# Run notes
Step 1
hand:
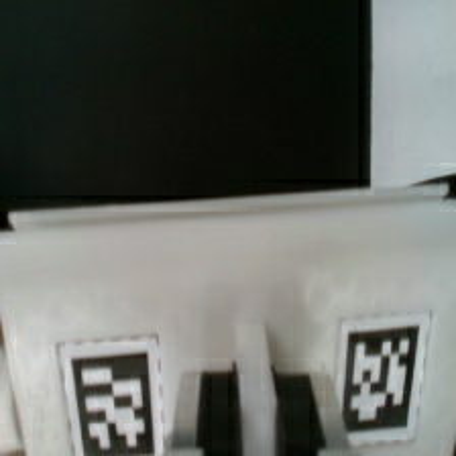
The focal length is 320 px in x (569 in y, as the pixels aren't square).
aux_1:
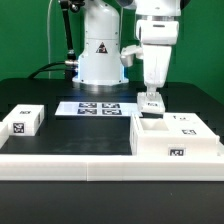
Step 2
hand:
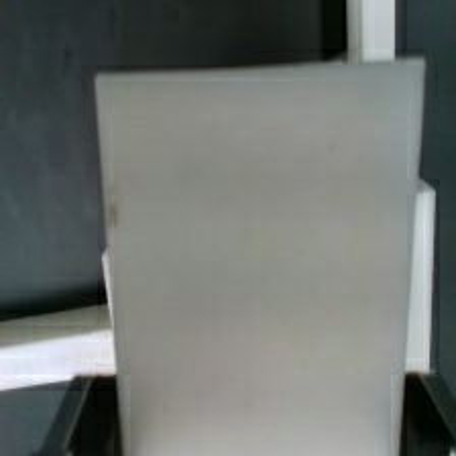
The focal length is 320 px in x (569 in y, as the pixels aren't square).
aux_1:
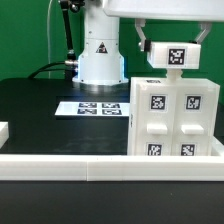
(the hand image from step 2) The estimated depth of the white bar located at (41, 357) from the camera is twenty-five centimetres.
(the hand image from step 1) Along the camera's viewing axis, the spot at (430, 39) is fourteen centimetres out.
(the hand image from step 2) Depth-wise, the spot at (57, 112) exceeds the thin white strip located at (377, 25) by four centimetres.
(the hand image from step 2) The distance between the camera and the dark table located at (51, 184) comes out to twenty-five centimetres.
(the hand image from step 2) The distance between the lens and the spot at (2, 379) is twenty-six centimetres.
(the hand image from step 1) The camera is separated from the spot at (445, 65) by fourteen centimetres.
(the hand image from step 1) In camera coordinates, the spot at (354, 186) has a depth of fourteen centimetres.
